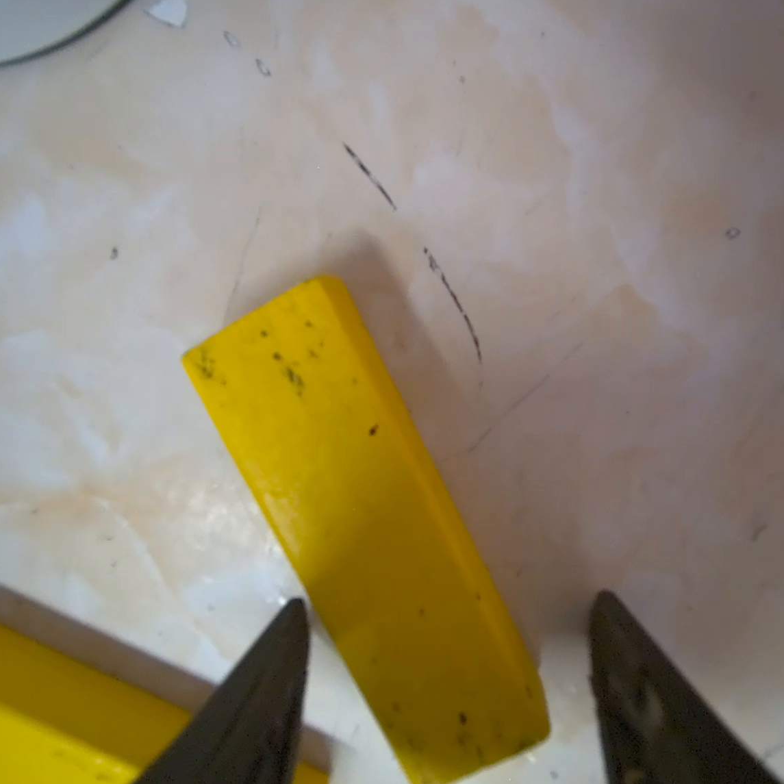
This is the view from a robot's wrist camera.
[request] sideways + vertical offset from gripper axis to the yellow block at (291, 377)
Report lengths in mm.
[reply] Move the gripper 27 mm to the left and 49 mm up.
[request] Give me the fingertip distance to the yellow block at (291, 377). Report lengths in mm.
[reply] About 57 mm straight-line.
